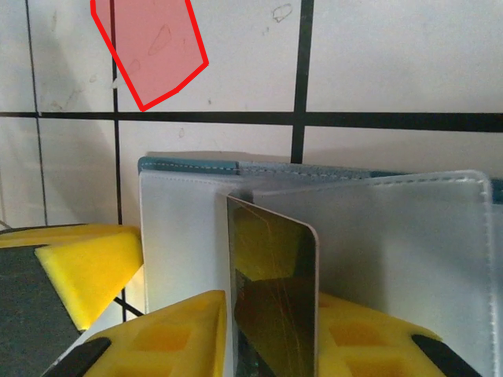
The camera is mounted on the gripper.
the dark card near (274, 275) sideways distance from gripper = right by 0.4 cm
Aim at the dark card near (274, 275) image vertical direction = up
